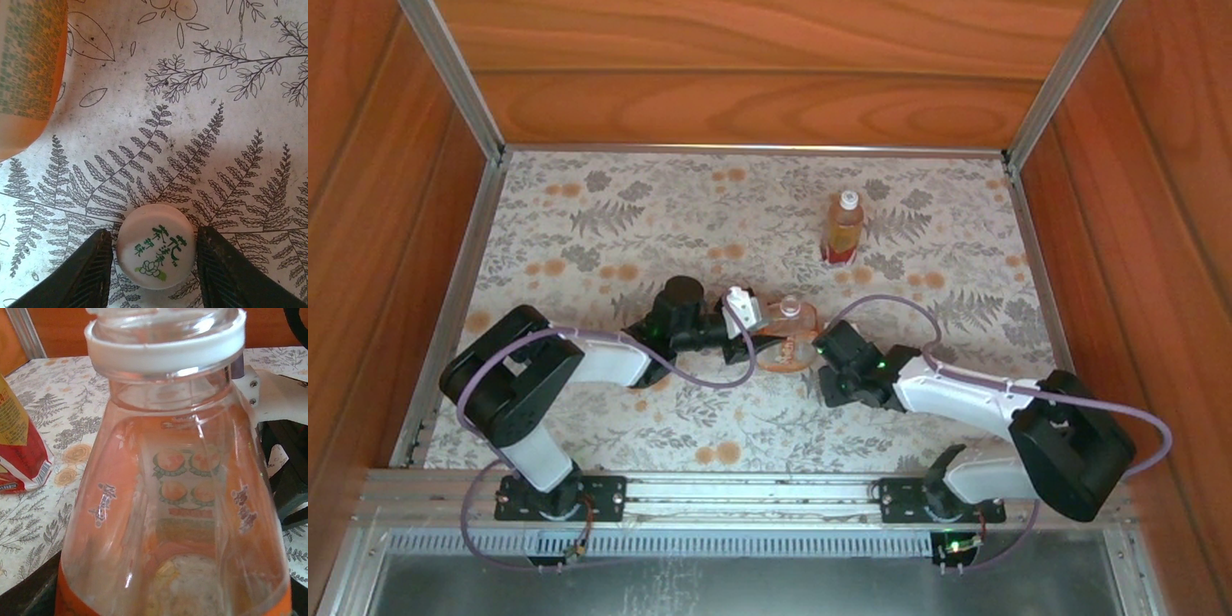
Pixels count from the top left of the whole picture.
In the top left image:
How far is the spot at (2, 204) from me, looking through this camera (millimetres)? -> Around 100 mm.
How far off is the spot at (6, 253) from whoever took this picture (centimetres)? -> Around 10.1 cm.
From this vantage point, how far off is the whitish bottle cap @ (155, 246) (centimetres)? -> Around 9.0 cm.
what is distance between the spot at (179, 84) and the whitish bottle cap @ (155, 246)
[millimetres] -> Around 62 mm.
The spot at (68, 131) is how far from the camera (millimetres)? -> Around 99 mm.
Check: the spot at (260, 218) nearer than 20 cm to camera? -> Yep.
